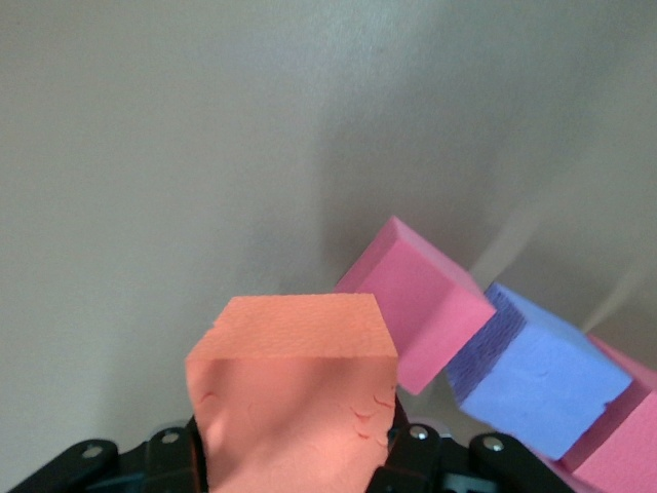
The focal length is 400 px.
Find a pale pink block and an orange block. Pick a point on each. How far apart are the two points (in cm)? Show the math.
Pale pink block: at (434, 307), depth ≈ 18.4 cm
Orange block: at (293, 374), depth ≈ 10.9 cm
Gap in the image plane ≈ 5.9 cm
Depth gap = 18.4 - 10.9 = 7.5 cm
Straight-line distance = sqrt(gap in the image plane^2 + depth gap^2) = sqrt(5.9^2 + 7.5^2) = 9.5 cm
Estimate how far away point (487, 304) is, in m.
0.184
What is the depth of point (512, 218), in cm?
23.2
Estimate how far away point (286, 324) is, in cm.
13.3
